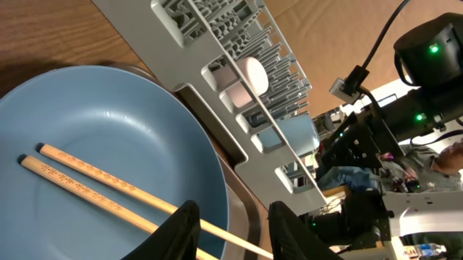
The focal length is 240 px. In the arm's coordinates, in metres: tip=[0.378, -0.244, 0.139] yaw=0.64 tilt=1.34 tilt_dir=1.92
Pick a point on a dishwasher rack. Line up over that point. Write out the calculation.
Dishwasher rack: pixel (179, 56)
Spot straight below the gripper: below the image
Gap right in the image ≈ 0.005 m
Gap up in the image ≈ 0.231 m
Image right, in the arm's axes = (cos(yaw), sin(yaw)) = (cos(0.64), sin(0.64)) = (0.802, 0.597)
Image up, in the arm's axes = (-sin(yaw), cos(yaw)) = (-0.597, 0.802)
Move = gap right × image right + gap up × image up = 0.005 × (0.802, 0.597) + 0.231 × (-0.597, 0.802) = (-0.134, 0.188) m
Target = tip + move = (0.378, -0.244) + (-0.134, 0.188) = (0.244, -0.056) m
Length of the move = √((-0.134)² + 0.188²) = 0.231 m
Lined up before the move (within 0.02 m)? 0.231 ≥ 0.02, so no
